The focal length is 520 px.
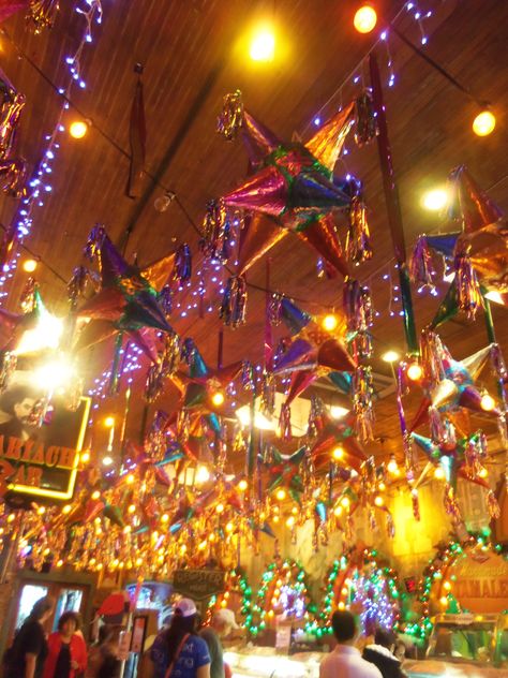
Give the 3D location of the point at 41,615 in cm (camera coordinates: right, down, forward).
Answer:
(-201, 260, 491)

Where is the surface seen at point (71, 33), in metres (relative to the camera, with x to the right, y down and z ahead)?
(-1.19, -1.99, 3.39)

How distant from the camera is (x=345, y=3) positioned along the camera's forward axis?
122 inches

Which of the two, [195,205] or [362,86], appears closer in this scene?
[362,86]

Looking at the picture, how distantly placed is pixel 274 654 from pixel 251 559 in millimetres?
6140

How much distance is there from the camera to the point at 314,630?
1064cm

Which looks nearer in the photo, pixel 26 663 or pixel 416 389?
pixel 26 663

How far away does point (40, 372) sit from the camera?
5.04 m

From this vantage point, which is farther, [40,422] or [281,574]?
[281,574]

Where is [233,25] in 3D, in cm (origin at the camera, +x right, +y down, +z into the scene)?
(-13, -198, 329)

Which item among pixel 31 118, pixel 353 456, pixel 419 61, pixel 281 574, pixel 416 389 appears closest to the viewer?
pixel 419 61

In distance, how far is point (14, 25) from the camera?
3391mm

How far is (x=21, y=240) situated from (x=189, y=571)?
4.42 metres

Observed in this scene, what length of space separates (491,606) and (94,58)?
9025mm

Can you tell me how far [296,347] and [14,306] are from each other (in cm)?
411

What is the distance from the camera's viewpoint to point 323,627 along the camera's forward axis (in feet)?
34.3

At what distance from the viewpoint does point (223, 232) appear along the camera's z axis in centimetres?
289

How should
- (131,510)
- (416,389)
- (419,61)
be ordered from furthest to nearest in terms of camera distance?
(131,510)
(416,389)
(419,61)

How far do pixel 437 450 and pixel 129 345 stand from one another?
3977 millimetres

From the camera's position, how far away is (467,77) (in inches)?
133

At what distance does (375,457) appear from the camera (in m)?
10.5

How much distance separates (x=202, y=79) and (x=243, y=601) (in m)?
12.3

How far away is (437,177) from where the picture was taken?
4.08 metres
